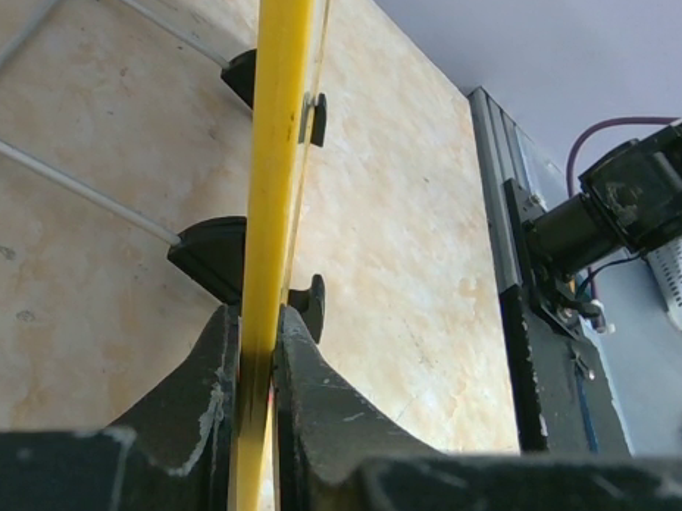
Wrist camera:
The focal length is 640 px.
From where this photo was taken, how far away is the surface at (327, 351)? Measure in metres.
Depth: 0.310 metres.
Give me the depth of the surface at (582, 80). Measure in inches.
Around 33.8 inches.
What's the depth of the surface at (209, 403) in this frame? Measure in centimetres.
Close to 8.5 centimetres.
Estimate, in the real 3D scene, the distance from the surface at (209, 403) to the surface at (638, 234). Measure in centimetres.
Roughly 53.9 centimetres.
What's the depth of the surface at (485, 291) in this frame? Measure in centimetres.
Somewhere near 50.5 centimetres.
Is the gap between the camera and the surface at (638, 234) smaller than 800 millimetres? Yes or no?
yes
